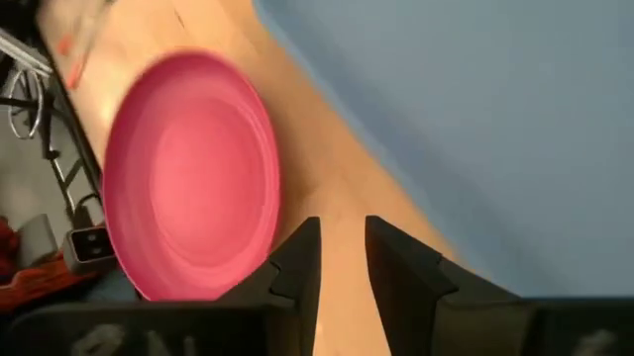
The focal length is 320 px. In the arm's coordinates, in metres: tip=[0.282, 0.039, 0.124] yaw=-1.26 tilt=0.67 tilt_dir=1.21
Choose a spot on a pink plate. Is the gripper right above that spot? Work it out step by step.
Pink plate: pixel (188, 218)
Going straight down, the gripper lands at: (430, 213)
Error right in the image: about -0.240 m
Error up in the image: about -0.014 m
Image right, in the arm's axes = (cos(yaw), sin(yaw)) = (cos(-1.26), sin(-1.26)) = (0.306, -0.952)
Image up, in the arm's axes = (-sin(yaw), cos(yaw)) = (0.952, 0.306)
Move = error right * image right + error up * image up = -0.240 * (0.306, -0.952) + (-0.014) * (0.952, 0.306) = (-0.087, 0.224) m
Target = tip + move = (0.282, 0.039) + (-0.087, 0.224) = (0.195, 0.263) m
Length of the move = sqrt((-0.087)^2 + 0.224^2) = 0.240 m
Lined up (within 0.02 m)? 0.240 >= 0.02, so no
